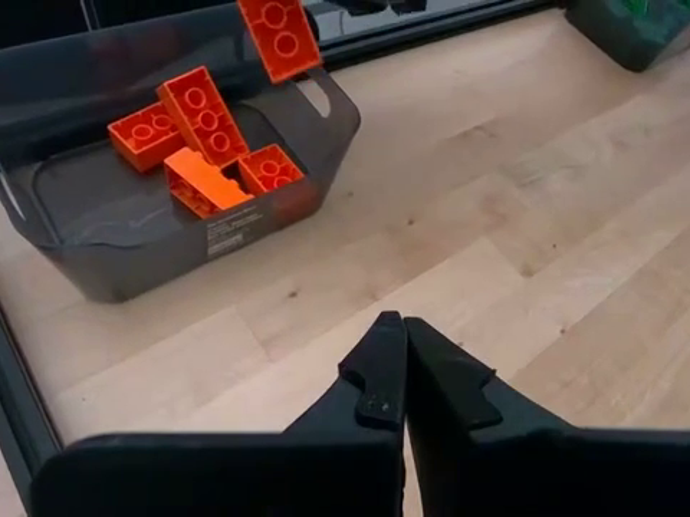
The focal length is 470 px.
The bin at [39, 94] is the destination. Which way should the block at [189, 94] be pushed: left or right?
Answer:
Left
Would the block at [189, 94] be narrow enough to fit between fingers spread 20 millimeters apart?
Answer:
No
